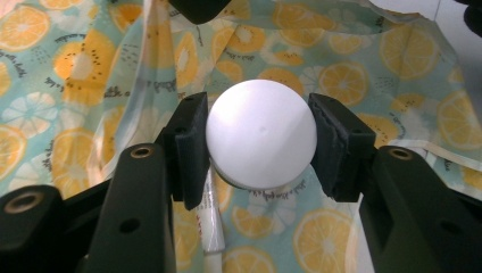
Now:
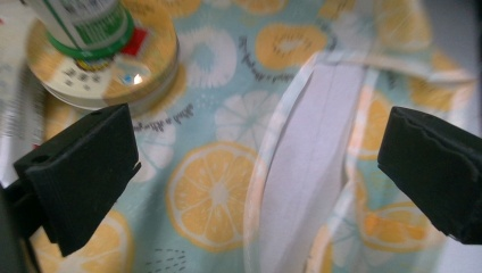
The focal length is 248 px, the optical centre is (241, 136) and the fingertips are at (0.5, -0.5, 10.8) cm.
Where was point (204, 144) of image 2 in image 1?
[314, 209]
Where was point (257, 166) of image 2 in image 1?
[352, 229]
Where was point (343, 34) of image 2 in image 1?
[410, 126]
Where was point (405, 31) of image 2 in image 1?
[460, 135]
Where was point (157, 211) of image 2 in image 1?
[288, 253]
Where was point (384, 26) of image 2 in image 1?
[443, 127]
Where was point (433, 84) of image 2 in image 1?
out of view
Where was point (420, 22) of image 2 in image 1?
[474, 132]
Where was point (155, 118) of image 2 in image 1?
[283, 190]
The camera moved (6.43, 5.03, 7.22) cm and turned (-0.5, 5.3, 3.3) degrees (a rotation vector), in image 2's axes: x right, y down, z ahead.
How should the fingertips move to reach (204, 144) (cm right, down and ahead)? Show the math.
Match in image 1: (314, 209)
Lens distortion: small
With the camera's turn undone = (314, 209) rotated by (0.5, -5.3, -3.3) degrees = (293, 201)
Shift in x = 293 - 204 = 89 px
Pixels from centre = 293 - 241 = 52 px
Depth = (focal length · move right - pixels from centre · move ahead) / shift = (248 · 6.43 - 52 · 7.22) / 89 = (1594.64 - 375.44) / 89 = 1219.2 / 89 = 13.7 cm
Right of the camera = (x - centre x) · depth / focal length = (204 - 241) · 13.7 / 248 = -2.0 cm
Down from the camera = (y - centre y) · depth / focal length = (144 - 136) · 13.7 / 248 = 0.4 cm
From the fingertips = (right, down, depth) - fingertips = (-2.0, 0.4, 13.7) - (0.5, -0.5, 10.8) = (-2.5, 0.9, 2.9) cm
If I closed now, would that point be between the fingertips? no
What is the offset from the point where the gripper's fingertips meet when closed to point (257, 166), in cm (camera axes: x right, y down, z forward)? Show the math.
Match in image 1: (352, 229)
Lens distortion: small
With the camera's turn undone = (352, 229) rotated by (0.5, -5.3, -3.3) degrees = (330, 218)
Shift in x = 330 - 257 = 73 px
Pixels from centre = 330 - 241 = 89 px
Depth = (focal length · move right - pixels from centre · move ahead) / shift = (248 · 6.43 - 89 · 7.22) / 73 = (1594.64 - 642.58) / 73 = 952.06 / 73 = 13.0 cm
Right of the camera = (x - centre x) · depth / focal length = (257 - 241) · 13.0 / 248 = 0.8 cm
Down from the camera = (y - centre y) · depth / focal length = (166 - 136) · 13.0 / 248 = 1.6 cm
From the fingertips = (right, down, depth) - fingertips = (0.8, 1.6, 13.0) - (0.5, -0.5, 10.8) = (0.3, 2.1, 2.2) cm
If I closed now, would that point be between the fingertips? no
